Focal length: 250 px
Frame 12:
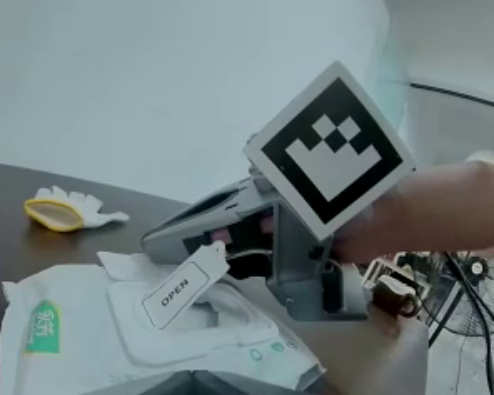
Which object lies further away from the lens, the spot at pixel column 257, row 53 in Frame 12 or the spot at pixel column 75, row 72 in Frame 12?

the spot at pixel column 257, row 53 in Frame 12

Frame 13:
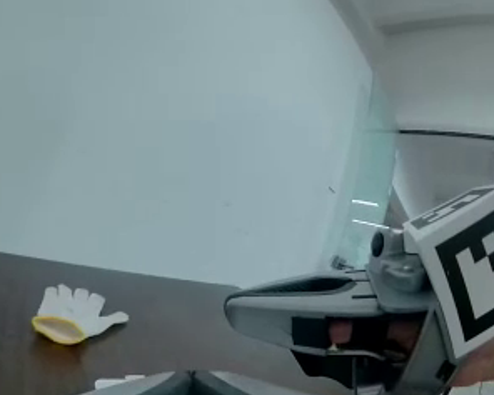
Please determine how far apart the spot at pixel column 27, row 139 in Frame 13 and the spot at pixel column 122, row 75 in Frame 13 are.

approx. 33.9 centimeters

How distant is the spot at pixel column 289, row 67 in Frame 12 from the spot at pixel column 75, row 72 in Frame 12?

approx. 89.5 centimeters

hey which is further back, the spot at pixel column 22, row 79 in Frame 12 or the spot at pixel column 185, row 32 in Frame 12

the spot at pixel column 185, row 32 in Frame 12

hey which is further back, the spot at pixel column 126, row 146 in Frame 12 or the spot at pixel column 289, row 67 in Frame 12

the spot at pixel column 289, row 67 in Frame 12

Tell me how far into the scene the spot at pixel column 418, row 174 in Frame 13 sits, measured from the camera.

approx. 347.3 centimeters

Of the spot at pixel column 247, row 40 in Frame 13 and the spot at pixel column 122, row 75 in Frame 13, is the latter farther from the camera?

no

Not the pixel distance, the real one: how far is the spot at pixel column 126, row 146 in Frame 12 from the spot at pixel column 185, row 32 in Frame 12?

approx. 41.0 centimeters

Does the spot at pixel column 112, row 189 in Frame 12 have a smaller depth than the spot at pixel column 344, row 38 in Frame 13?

yes

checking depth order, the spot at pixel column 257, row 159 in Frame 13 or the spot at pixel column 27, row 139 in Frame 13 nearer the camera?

the spot at pixel column 27, row 139 in Frame 13

